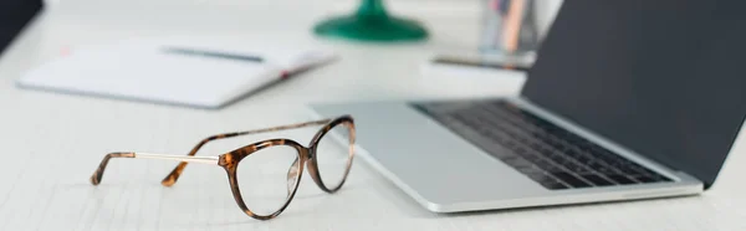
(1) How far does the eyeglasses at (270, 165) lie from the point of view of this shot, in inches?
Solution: 36.6 in
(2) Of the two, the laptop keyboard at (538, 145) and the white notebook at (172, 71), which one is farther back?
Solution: the white notebook
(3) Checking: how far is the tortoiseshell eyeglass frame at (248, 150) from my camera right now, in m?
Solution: 0.832 m
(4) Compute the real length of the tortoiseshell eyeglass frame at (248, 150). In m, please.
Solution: 0.155 m
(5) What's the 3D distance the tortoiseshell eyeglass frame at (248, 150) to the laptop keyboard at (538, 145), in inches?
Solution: 9.2 in
